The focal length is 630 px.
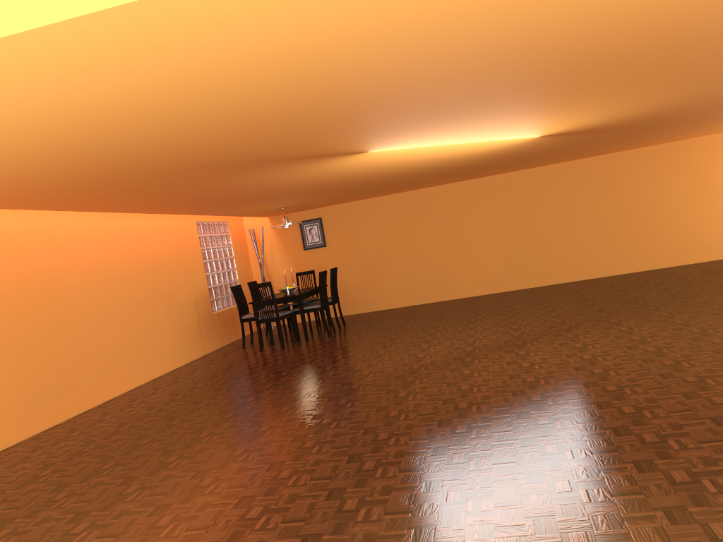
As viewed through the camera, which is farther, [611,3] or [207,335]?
[207,335]

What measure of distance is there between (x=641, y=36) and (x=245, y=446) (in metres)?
2.92

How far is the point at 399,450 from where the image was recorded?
3.11 meters

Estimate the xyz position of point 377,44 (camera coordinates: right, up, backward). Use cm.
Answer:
(6, 79, -217)

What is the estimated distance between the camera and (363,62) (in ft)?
7.74

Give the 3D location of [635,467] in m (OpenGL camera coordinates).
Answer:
(1.07, -0.77, -2.44)

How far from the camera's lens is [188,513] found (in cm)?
276

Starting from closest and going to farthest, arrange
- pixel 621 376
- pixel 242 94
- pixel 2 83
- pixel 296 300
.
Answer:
pixel 2 83 < pixel 242 94 < pixel 621 376 < pixel 296 300

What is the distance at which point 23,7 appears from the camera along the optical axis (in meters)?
1.58

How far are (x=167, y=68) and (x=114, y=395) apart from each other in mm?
4686

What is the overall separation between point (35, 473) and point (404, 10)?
3517 millimetres

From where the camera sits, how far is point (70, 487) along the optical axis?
343 centimetres

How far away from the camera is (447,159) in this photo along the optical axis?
20.0 ft

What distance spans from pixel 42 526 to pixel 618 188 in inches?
321

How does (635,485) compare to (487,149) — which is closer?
(635,485)

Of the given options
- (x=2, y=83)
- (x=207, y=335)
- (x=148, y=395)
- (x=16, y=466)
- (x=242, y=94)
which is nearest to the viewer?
(x=2, y=83)

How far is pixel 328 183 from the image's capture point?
20.9 ft

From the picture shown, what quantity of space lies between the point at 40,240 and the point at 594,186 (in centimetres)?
708

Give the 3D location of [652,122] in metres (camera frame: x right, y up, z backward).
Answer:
(2.74, 1.40, -5.91)

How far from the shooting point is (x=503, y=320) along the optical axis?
6641 millimetres

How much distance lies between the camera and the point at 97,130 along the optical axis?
269cm

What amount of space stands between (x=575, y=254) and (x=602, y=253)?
38 cm

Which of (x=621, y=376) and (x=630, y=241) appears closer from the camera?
(x=621, y=376)
